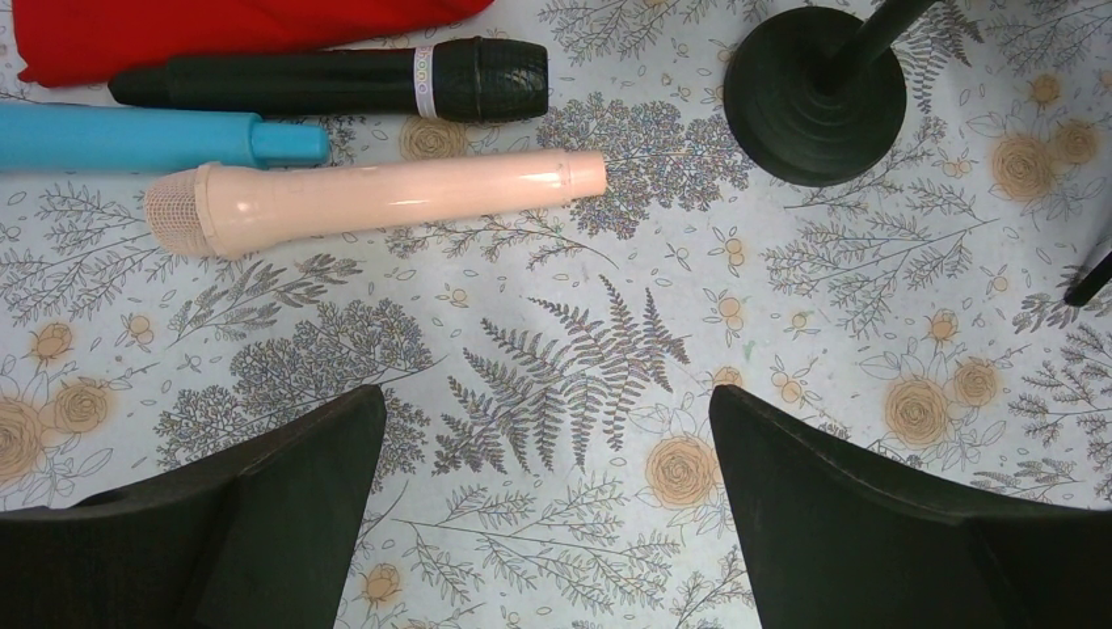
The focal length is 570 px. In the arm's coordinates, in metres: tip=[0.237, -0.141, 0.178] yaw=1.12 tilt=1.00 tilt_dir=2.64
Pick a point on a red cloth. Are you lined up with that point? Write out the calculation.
Red cloth: pixel (87, 39)
Where the gripper would land if it went straight down: (530, 391)
Error right in the picture ≈ -0.237 m
Error up in the picture ≈ 0.183 m
Picture right, in the arm's axes = (cos(yaw), sin(yaw)) = (cos(1.12), sin(1.12)) = (0.436, 0.900)
Picture up, in the arm's axes = (-sin(yaw), cos(yaw)) = (-0.900, 0.436)
Move = error right × picture right + error up × picture up = -0.237 × (0.436, 0.900) + 0.183 × (-0.900, 0.436) = (-0.268, -0.134) m
Goal = tip + move = (0.237, -0.141) + (-0.268, -0.134) = (-0.031, -0.275) m
Distance to move = √((-0.268)² + (-0.134)²) = 0.300 m
Lined up (within 0.02 m)? 0.300 ≥ 0.02, so no
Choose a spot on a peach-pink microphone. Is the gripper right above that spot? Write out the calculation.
Peach-pink microphone: pixel (226, 210)
Where the gripper would land if it went straight down: (530, 391)
Error right in the picture ≈ -0.151 m
Error up in the picture ≈ 0.086 m
Picture right, in the arm's axes = (cos(yaw), sin(yaw)) = (cos(1.12), sin(1.12)) = (0.436, 0.900)
Picture up, in the arm's axes = (-sin(yaw), cos(yaw)) = (-0.900, 0.436)
Move = error right × picture right + error up × picture up = -0.151 × (0.436, 0.900) + 0.086 × (-0.900, 0.436) = (-0.143, -0.098) m
Goal = tip + move = (0.237, -0.141) + (-0.143, -0.098) = (0.094, -0.239) m
Distance to move = √((-0.143)² + (-0.098)²) = 0.173 m
Lined up (within 0.02 m)? 0.173 ≥ 0.02, so no
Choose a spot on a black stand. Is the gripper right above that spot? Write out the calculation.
Black stand: pixel (816, 91)
Where the gripper would land if it went straight down: (530, 391)
Error right in the picture ≈ 0.162 m
Error up in the picture ≈ 0.173 m
Picture right, in the arm's axes = (cos(yaw), sin(yaw)) = (cos(1.12), sin(1.12)) = (0.436, 0.900)
Picture up, in the arm's axes = (-sin(yaw), cos(yaw)) = (-0.900, 0.436)
Move = error right × picture right + error up × picture up = 0.162 × (0.436, 0.900) + 0.173 × (-0.900, 0.436) = (-0.085, 0.221) m
Goal = tip + move = (0.237, -0.141) + (-0.085, 0.221) = (0.152, 0.080) m
Distance to move = √((-0.085)² + 0.221²) = 0.237 m
Lined up (within 0.02 m)? 0.237 ≥ 0.02, so no
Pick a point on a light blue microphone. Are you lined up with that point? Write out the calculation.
Light blue microphone: pixel (59, 136)
Where the gripper would land if it went straight down: (530, 391)
Error right in the picture ≈ -0.241 m
Error up in the picture ≈ 0.126 m
Picture right, in the arm's axes = (cos(yaw), sin(yaw)) = (cos(1.12), sin(1.12)) = (0.436, 0.900)
Picture up, in the arm's axes = (-sin(yaw), cos(yaw)) = (-0.900, 0.436)
Move = error right × picture right + error up × picture up = -0.241 × (0.436, 0.900) + 0.126 × (-0.900, 0.436) = (-0.218, -0.162) m
Goal = tip + move = (0.237, -0.141) + (-0.218, -0.162) = (0.019, -0.303) m
Distance to move = √((-0.218)² + (-0.162)²) = 0.272 m
Lined up (within 0.02 m)? 0.272 ≥ 0.02, so no
